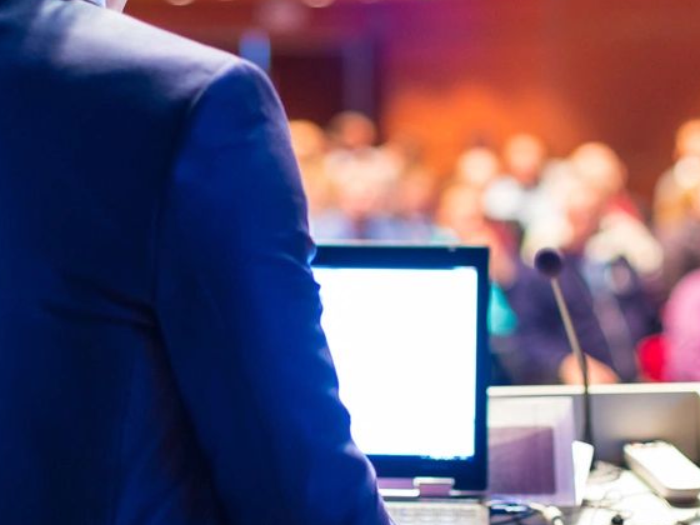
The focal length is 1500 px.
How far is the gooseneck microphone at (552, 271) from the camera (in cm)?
245.9
